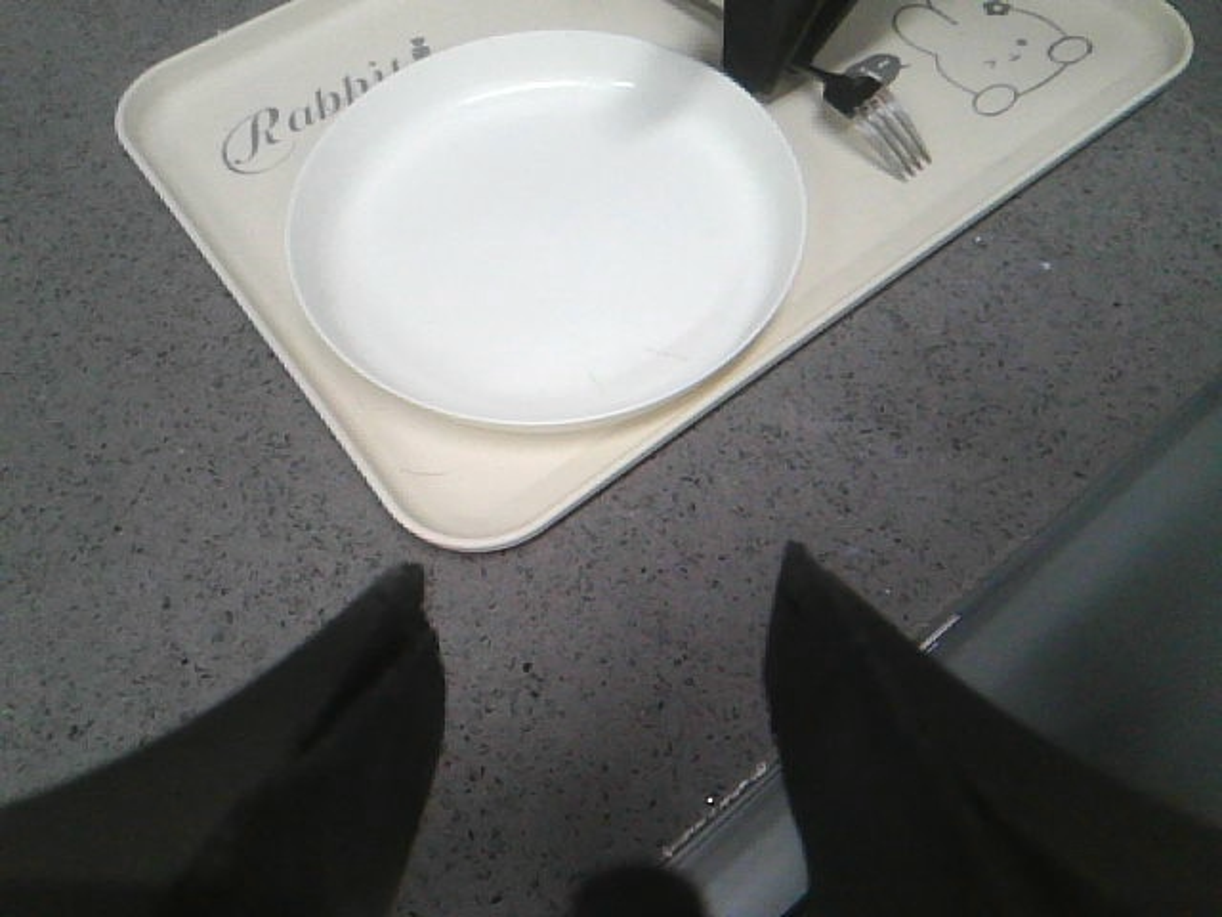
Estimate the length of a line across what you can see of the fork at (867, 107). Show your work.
True size ~ 1.9 cm
Edge pixels: (851, 123), (886, 90)
Size in pixels = sqrt((886 - 851)**2 + (123 - 90)**2) = 48 px
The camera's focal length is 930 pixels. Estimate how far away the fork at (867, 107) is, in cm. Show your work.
Depth = focal length * true size / size in pixels = 930 * 1.9 / 48 = 36.8 cm
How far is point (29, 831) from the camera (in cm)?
6.4
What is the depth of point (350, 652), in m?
0.092
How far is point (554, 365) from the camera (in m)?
0.319
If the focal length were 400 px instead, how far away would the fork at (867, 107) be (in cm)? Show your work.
Depth = focal length * true size / size in pixels = 400 * 1.9 / 48 = 15.8 cm
